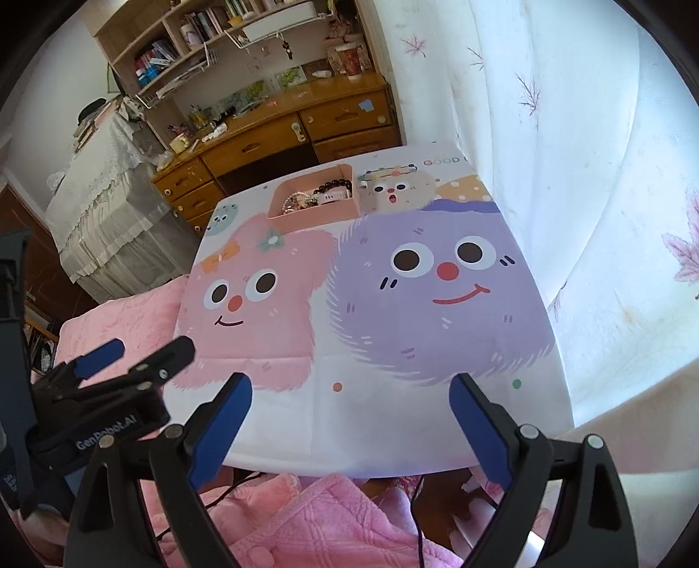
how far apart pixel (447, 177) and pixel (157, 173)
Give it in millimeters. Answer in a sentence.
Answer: Pixel (157, 173) lies at a distance from pixel (447, 177) of about 1346 millimeters.
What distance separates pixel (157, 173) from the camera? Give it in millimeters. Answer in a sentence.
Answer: From the viewpoint of this photo, pixel (157, 173) is 982 millimeters away.
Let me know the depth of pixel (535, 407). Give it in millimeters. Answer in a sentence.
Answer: Looking through the camera, pixel (535, 407) is about 251 millimeters away.
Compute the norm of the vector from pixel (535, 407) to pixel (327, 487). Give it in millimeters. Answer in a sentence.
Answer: Measured in 3D, the distance from pixel (535, 407) to pixel (327, 487) is 256 millimeters.
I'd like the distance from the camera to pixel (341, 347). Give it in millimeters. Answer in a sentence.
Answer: Pixel (341, 347) sits 362 millimeters from the camera.
